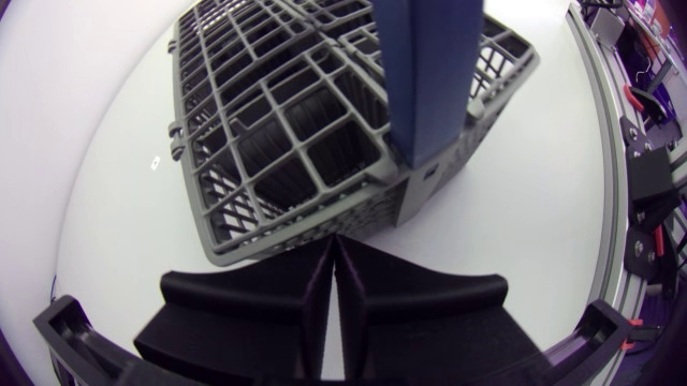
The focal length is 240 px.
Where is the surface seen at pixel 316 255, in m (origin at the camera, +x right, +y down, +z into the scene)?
(-0.005, 0.025, 0.073)

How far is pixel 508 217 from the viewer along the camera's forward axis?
0.15 meters

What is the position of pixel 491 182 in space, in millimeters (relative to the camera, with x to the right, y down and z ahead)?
(127, 6, 166)

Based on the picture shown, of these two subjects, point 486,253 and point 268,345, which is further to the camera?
point 486,253

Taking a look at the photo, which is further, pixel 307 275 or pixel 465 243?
pixel 465 243

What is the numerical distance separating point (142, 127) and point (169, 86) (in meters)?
0.08

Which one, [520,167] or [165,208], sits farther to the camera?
[165,208]

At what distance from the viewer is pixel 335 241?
0.319ft

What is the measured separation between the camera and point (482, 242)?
0.15m

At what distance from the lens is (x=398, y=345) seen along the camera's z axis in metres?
0.03

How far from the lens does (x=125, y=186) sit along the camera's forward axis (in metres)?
0.26

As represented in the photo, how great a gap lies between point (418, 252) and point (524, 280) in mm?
96

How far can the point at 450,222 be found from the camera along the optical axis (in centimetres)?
16.5

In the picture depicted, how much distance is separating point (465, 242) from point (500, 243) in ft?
0.10

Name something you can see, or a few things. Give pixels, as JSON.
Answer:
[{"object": "grey cutlery basket", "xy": [281, 161]}]

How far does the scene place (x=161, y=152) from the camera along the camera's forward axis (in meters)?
0.26

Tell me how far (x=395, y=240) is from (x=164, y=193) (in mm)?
253

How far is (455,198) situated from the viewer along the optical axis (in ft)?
0.56
